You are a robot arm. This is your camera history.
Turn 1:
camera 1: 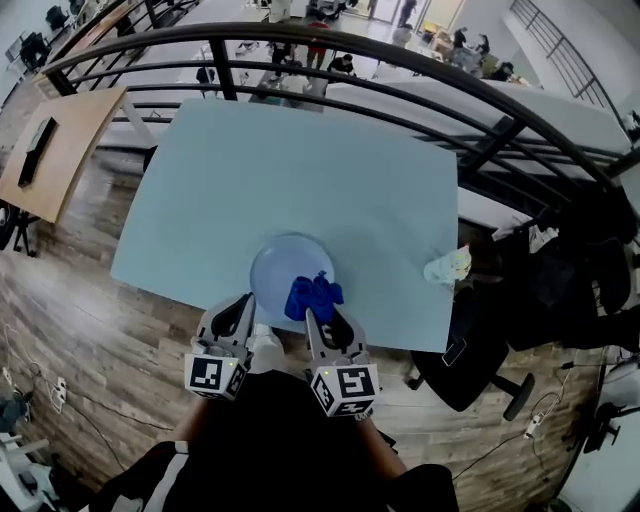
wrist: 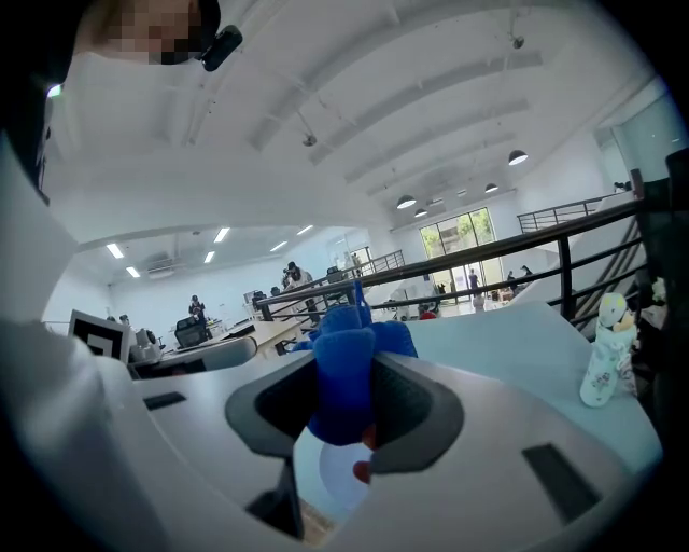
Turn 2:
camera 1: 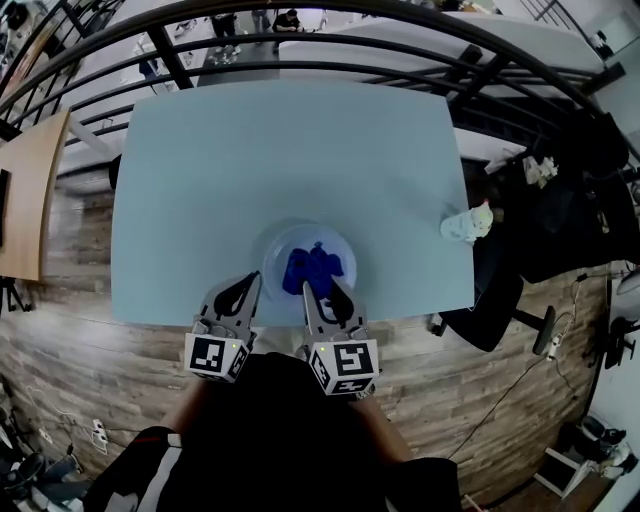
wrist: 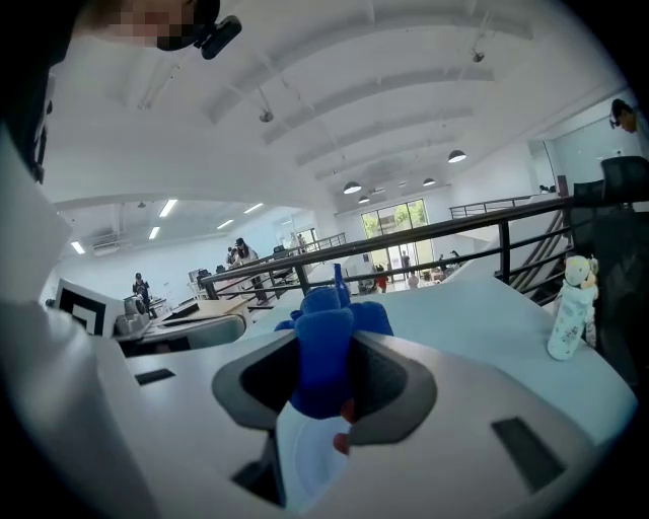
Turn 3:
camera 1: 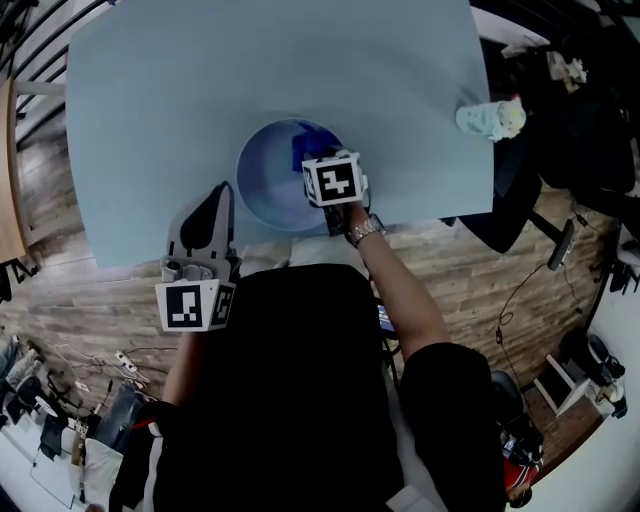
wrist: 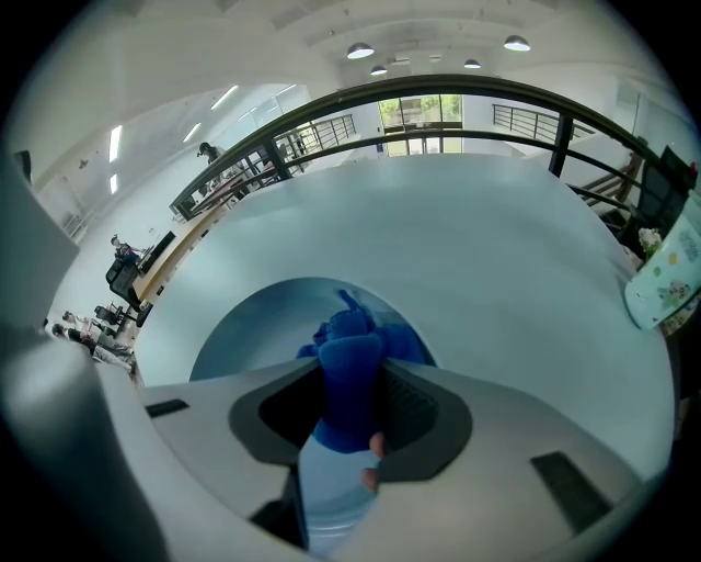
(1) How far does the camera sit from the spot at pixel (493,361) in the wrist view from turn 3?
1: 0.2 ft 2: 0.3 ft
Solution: 2
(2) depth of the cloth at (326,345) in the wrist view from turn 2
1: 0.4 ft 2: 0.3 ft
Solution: 2
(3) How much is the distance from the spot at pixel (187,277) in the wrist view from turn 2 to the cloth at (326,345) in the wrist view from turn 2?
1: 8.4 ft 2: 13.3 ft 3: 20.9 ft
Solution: 3
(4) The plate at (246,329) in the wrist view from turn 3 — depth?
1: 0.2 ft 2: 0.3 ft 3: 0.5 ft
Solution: 3
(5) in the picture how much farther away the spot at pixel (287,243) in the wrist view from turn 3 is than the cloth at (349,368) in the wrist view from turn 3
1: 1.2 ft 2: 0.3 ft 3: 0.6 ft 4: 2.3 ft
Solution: 3
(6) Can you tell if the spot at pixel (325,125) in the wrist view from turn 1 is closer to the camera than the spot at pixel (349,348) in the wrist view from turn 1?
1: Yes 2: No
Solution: 2
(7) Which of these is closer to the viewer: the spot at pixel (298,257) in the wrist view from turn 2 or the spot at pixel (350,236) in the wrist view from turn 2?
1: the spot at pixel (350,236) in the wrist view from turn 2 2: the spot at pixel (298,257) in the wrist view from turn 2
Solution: 2
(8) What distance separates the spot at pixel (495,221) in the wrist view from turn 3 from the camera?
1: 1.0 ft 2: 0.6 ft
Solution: 2
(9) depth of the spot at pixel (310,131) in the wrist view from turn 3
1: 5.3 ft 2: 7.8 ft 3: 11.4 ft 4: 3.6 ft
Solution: 3
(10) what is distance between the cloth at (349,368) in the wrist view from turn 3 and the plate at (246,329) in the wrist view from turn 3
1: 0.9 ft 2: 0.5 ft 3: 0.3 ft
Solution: 2
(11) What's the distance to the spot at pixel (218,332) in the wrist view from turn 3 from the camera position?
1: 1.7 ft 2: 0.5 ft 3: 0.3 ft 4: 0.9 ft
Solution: 2
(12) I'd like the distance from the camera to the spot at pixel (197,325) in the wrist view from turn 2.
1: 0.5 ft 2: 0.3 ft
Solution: 2
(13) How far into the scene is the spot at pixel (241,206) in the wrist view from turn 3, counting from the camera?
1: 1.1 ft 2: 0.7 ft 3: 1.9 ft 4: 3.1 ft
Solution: 3
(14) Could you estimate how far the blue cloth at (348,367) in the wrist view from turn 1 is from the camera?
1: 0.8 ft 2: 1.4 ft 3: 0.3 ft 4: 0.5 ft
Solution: 3
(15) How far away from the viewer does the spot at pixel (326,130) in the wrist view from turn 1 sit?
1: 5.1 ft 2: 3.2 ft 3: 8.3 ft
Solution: 3
